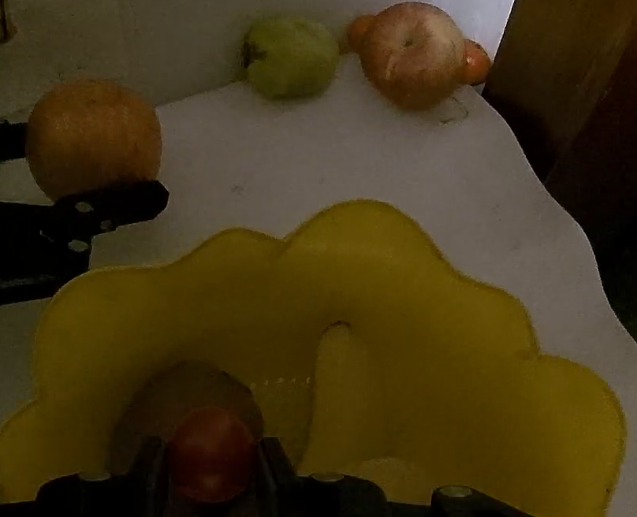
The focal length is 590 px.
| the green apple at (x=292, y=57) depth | 34.2 cm |
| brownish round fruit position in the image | (x=158, y=400) |
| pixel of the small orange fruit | (x=477, y=61) |
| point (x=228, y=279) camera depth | 21.1 cm |
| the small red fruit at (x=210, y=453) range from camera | 13.0 cm |
